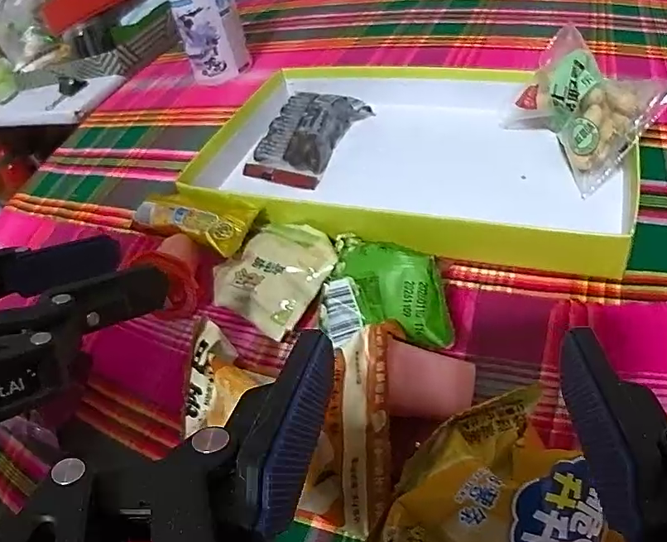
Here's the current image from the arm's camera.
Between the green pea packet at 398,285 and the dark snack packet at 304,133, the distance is 0.17 m.
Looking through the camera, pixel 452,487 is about 0.14 m away.
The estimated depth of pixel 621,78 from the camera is 0.34 m.
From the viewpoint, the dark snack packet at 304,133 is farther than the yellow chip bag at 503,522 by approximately 0.22 m.
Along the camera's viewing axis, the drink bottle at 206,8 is 0.43 m out.
